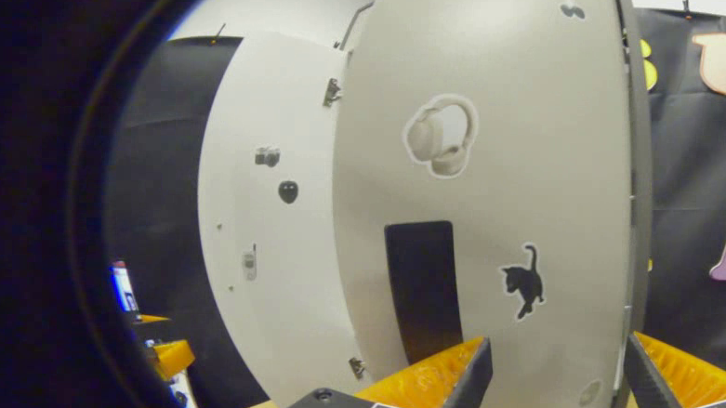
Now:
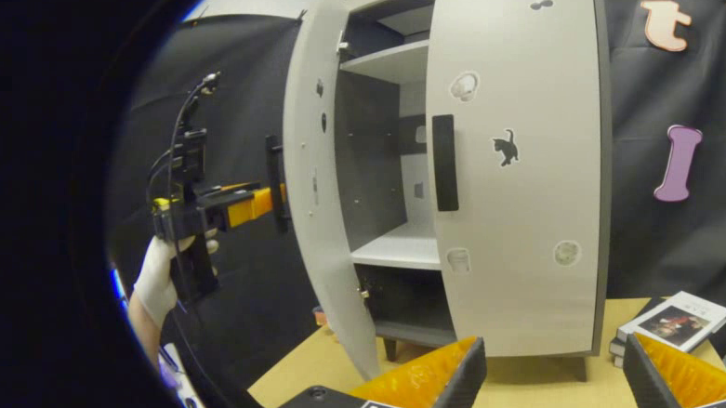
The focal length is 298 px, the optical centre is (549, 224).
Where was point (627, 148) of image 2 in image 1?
[682, 219]
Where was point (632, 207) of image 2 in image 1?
[684, 289]
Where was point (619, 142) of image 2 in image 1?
[671, 211]
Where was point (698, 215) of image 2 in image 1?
out of view
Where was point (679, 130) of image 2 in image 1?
out of view
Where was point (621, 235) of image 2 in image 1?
[668, 317]
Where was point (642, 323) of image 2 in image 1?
out of view
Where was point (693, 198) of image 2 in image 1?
out of view
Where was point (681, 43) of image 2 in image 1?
out of view
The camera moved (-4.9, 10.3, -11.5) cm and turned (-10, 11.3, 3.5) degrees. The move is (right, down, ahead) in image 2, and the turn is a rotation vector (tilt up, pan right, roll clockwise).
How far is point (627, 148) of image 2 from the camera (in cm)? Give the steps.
In image 1: (682, 219)
Lens distortion: too large to triangulate
Estimated depth ≈ 90.7 cm
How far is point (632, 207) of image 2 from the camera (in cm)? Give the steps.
In image 1: (684, 289)
Lens distortion: too large to triangulate
Estimated depth ≈ 96.5 cm
